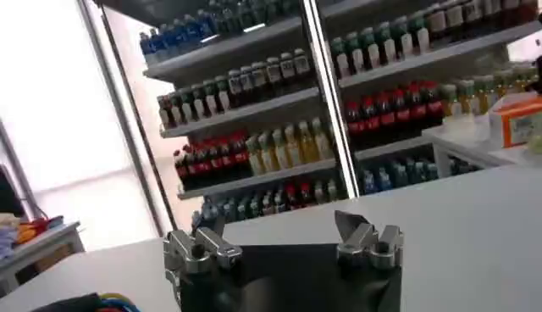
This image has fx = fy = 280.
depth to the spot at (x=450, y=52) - 1.22 metres
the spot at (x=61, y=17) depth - 2.15 metres
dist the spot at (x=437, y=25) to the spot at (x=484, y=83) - 0.33 metres
